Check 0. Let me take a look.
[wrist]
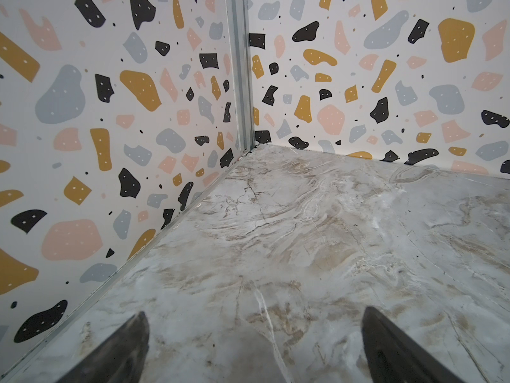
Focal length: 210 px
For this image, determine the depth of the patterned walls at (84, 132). Around 256 mm
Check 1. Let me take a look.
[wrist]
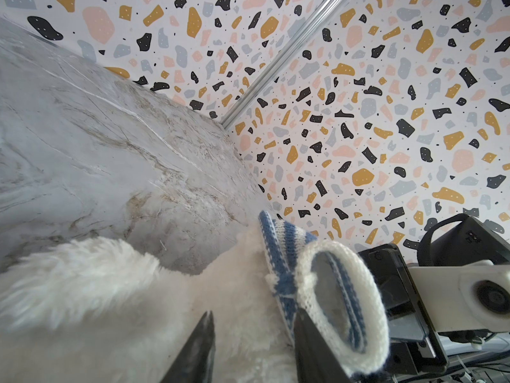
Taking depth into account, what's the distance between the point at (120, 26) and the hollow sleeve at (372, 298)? Around 627 mm
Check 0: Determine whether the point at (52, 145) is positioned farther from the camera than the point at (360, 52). No
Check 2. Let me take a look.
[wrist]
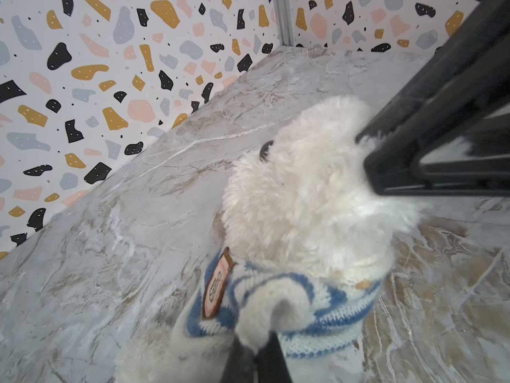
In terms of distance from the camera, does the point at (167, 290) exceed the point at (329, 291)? Yes
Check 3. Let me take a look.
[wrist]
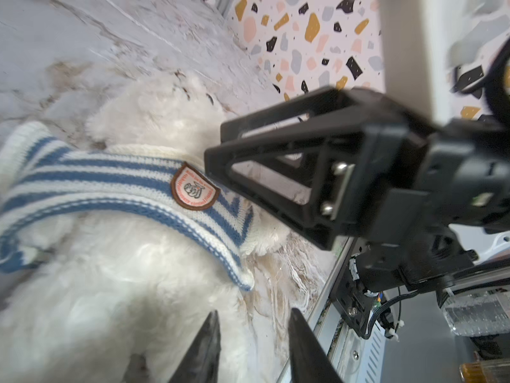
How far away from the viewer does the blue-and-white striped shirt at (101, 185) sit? Around 121 mm
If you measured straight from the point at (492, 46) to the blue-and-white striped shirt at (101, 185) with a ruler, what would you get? Around 733 mm
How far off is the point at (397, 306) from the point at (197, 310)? Around 450 mm
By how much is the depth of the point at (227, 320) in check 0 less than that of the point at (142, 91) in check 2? 321 mm
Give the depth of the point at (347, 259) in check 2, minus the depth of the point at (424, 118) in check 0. -315 mm
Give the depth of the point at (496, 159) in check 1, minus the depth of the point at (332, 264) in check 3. 253 mm
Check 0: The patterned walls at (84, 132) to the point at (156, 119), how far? Around 103 mm
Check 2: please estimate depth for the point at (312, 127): Around 106 mm
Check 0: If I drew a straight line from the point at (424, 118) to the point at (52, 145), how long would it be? Around 563 mm
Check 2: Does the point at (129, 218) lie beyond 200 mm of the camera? Yes
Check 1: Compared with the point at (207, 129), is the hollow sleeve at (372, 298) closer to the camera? Yes
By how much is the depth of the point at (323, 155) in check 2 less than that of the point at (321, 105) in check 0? 373 mm
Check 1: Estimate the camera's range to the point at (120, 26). Around 471 mm
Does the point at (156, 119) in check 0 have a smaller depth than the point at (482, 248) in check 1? No
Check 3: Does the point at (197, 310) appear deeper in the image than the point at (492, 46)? No
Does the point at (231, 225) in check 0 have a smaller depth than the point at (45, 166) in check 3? No
